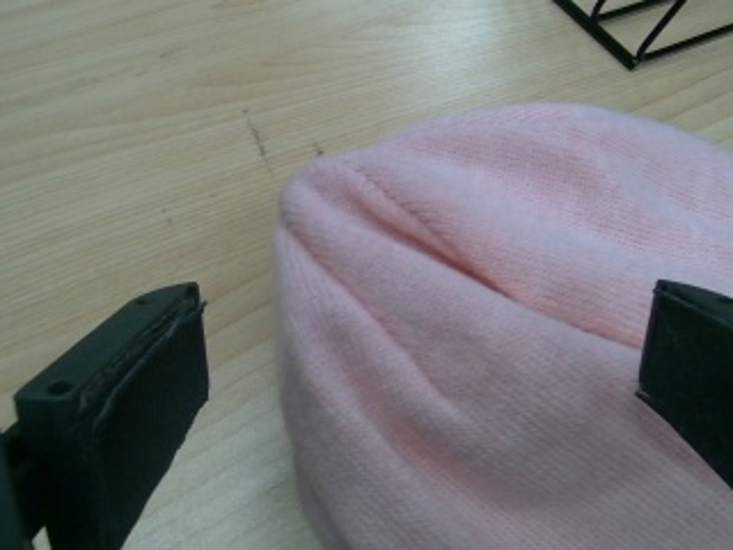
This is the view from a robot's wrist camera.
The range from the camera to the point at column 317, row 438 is 10 centimetres.
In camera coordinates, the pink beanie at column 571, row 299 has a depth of 11 centimetres.
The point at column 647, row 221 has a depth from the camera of 13 centimetres.
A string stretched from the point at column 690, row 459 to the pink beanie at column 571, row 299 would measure 4 centimetres.
